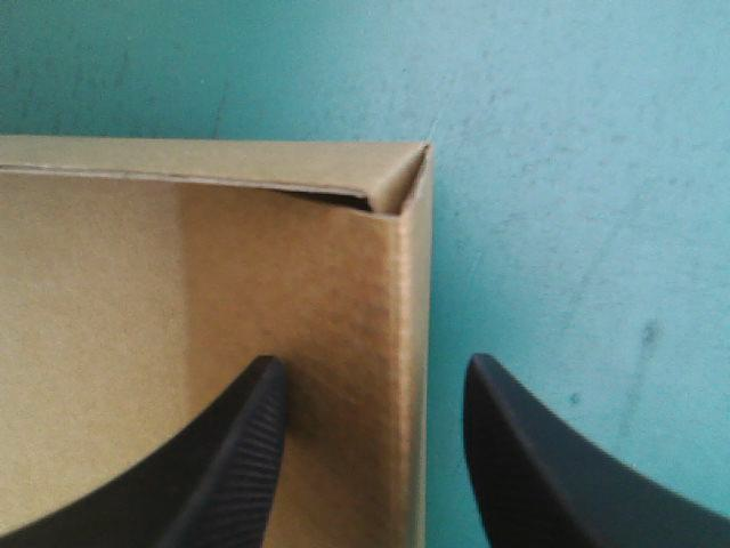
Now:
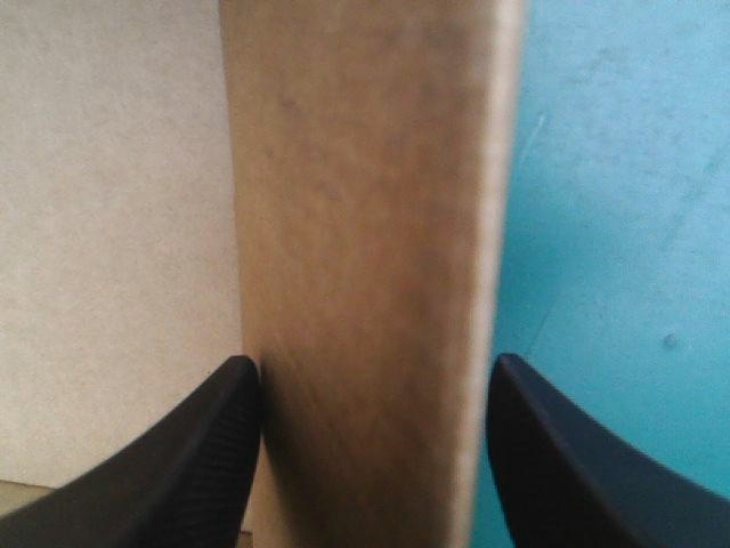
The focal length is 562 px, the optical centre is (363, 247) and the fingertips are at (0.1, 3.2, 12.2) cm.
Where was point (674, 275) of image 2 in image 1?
[571, 353]
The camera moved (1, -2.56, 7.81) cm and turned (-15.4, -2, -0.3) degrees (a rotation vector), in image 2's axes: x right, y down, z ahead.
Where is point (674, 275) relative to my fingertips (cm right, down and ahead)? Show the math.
Same point in image 1: (571, 353)
Lens distortion: small
Without the rotation = (571, 353) rotated by (15.4, 2, 0.3) degrees = (590, 202)
Parallax in x = 590 - 674 = -84 px
Pixels from centre = 590 - 363 = 227 px
Depth = (focal length × move right - pixels from centre × move ahead) / parallax = (562 × 1 - 227 × 7.81) / (-84) = (562 - 1772.87) / (-84) = -1210.87 / (-84) = 14.4 cm
Right of the camera = (x - centre x) × depth / focal length = (674 - 363) × 14.4 / 562 = 8.0 cm
Down from the camera = (y - centre y) × depth / focal length = (275 - 247) × 14.4 / 562 = 0.7 cm
Offset = (right, down, depth) - fingertips = (8.0, 0.7, 14.4) - (0.1, 3.2, 12.2) = (7.9, -2.5, 2.2) cm
Would closing now pinch that exact spot? no
